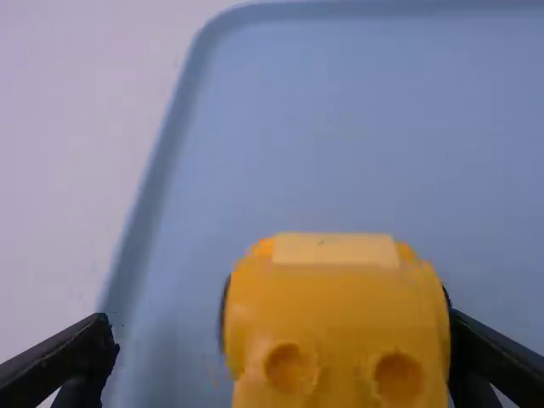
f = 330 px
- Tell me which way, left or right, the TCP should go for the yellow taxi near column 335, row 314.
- right
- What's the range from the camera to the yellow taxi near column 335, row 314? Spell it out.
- three inches
